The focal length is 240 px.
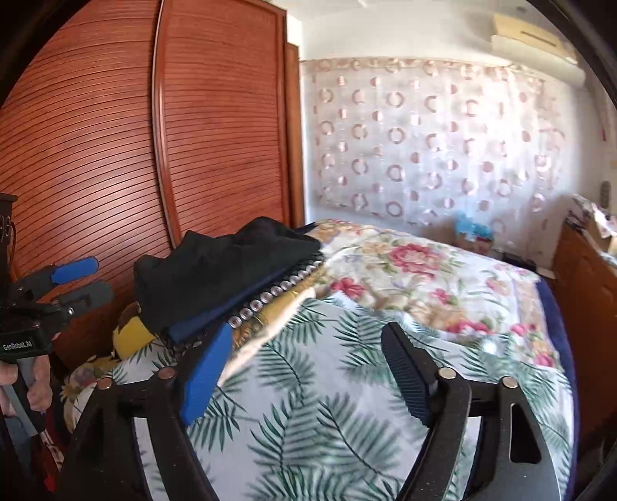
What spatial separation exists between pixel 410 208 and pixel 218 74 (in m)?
1.63

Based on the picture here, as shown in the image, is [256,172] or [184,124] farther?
[256,172]

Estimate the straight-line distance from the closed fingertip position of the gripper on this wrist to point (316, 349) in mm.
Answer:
235

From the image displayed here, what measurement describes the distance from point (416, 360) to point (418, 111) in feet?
6.27

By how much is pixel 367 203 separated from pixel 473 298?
1.37 meters

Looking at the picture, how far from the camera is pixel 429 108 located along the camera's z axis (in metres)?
1.32

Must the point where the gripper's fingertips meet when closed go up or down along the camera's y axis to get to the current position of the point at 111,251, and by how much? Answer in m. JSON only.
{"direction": "up", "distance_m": 0.085}

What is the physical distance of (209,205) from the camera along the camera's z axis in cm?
91.6

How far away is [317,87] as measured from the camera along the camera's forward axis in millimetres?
1690

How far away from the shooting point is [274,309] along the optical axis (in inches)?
16.60

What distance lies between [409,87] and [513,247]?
1.43m

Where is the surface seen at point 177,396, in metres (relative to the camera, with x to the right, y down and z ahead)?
(-0.044, 0.044, 0.065)

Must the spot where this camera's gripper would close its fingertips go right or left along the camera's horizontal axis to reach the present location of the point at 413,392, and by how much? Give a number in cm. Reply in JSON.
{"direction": "right", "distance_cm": 3.9}

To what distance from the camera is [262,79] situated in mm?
895

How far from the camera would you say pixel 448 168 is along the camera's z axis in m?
1.46

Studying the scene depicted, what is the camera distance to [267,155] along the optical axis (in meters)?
1.11

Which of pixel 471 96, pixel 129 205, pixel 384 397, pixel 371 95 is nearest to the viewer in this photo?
pixel 384 397

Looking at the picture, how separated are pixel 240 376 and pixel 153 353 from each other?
16.7 cm

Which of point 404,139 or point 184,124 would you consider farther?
point 404,139

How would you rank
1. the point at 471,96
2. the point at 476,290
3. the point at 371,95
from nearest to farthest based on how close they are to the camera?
the point at 476,290
the point at 471,96
the point at 371,95

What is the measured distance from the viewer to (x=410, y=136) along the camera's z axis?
151.4 cm

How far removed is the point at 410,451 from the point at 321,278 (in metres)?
0.79

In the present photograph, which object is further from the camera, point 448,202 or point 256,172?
point 448,202

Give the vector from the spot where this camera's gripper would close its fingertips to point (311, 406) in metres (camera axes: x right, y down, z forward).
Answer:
(0.003, 0.136, 0.135)

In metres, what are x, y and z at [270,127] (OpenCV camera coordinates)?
(-0.185, -0.692, 1.067)

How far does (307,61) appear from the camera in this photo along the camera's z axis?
1.60 meters

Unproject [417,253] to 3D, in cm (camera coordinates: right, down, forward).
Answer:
(54.8, -6.2, 112.4)
